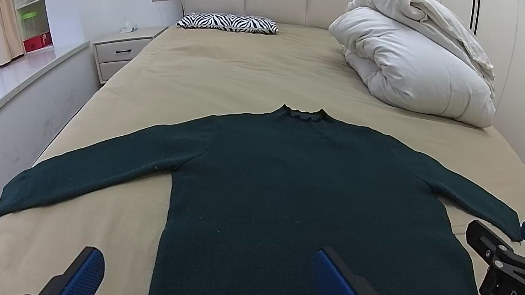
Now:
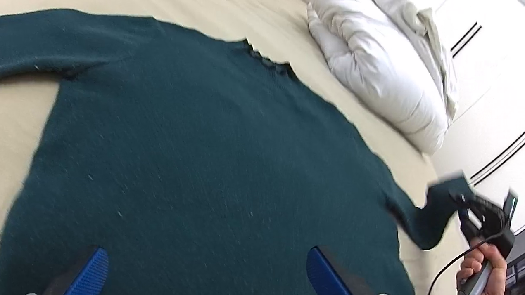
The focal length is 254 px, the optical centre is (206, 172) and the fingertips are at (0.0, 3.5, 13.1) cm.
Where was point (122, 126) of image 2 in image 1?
[212, 190]
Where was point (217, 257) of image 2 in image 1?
[275, 247]
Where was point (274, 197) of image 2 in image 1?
[312, 210]
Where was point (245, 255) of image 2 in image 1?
[294, 245]
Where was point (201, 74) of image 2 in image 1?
[254, 146]
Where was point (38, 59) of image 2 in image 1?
[154, 163]
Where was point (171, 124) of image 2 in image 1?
[240, 183]
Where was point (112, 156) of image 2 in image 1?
[209, 206]
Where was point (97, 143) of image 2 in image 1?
[200, 201]
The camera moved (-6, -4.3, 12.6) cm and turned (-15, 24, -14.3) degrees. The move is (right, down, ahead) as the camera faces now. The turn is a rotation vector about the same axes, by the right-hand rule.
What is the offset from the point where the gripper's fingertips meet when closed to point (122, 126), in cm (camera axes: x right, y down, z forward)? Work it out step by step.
Match in image 1: (212, 190)
Lens distortion: too large to triangulate
Estimated depth ≈ 17.2 cm
Right of the camera ≈ -6.0 cm
Down from the camera ≈ -3.3 cm
Offset = (right, down, depth) − fingertips = (-6.0, -3.3, 17.2) − (0.0, 3.5, 13.1) = (-6.0, -6.8, 4.1) cm
Between the fingers? no
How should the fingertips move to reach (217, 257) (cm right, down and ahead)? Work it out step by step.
Match in image 1: (275, 247)
Lens distortion: small
With the camera's turn undone = (275, 247) rotated by (15, -24, 14.3) degrees = (155, 178)
Parallax in y = 178 − 257 = -79 px
Pixels from centre = 178 − 172 = 6 px
Depth = (focal length × move down − pixels from centre × move ahead) ÷ parallax = (254 × (-4.3) − 6 × 12.6) ÷ (-79) = (-1092.2 − 75.6) ÷ (-79) = -1167.8 ÷ (-79) = 14.8 cm
Right of the camera ≈ 0.7 cm
Down from the camera ≈ 5.2 cm
Offset = (right, down, depth) − fingertips = (0.7, 5.2, 14.8) − (0.0, 3.5, 13.1) = (0.7, 1.7, 1.7) cm
Between the fingers? no
